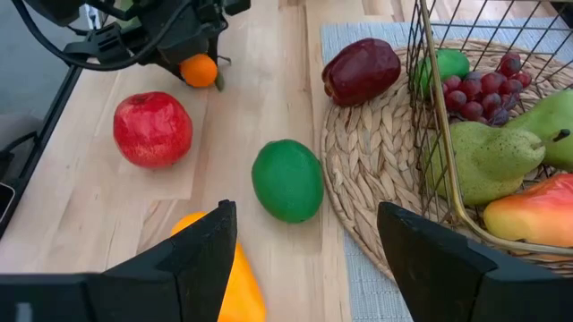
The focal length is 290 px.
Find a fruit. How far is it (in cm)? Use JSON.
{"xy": [199, 69], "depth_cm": 35.6}
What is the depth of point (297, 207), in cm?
25.7
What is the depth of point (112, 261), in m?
0.285
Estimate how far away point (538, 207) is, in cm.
22.5
